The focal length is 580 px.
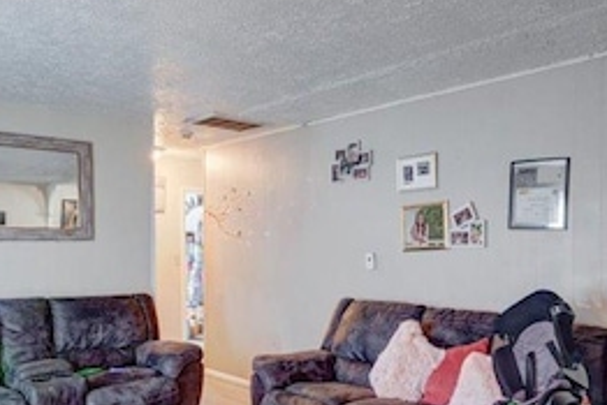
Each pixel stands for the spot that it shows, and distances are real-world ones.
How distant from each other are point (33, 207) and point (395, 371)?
3012 mm

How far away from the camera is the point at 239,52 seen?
3.34m

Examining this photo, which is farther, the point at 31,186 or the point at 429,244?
the point at 31,186

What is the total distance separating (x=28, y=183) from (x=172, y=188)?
237cm

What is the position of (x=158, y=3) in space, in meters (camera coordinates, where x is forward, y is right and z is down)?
(2.70, -0.61, -0.86)

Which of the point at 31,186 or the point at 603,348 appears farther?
the point at 31,186

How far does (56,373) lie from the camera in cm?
387

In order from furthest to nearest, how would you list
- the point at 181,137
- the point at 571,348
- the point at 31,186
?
the point at 181,137 → the point at 31,186 → the point at 571,348

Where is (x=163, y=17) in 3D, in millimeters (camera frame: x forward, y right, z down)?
(2866, -625, -852)

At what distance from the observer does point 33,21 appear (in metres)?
2.96

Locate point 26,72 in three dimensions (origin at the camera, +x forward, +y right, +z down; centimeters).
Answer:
(382, -164, -77)

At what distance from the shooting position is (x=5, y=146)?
14.9 feet

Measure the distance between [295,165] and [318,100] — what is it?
0.92 metres

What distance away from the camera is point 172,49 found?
3.32 meters

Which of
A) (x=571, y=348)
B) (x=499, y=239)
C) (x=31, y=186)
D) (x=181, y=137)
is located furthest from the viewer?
(x=181, y=137)

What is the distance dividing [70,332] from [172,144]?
238 centimetres

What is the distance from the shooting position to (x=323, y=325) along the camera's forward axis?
186 inches

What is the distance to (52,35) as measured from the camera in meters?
3.14

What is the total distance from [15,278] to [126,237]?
0.87 meters

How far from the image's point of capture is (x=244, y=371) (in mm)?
5551

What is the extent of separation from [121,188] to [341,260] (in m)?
1.95

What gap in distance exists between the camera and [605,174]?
9.86 feet

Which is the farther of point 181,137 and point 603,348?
point 181,137
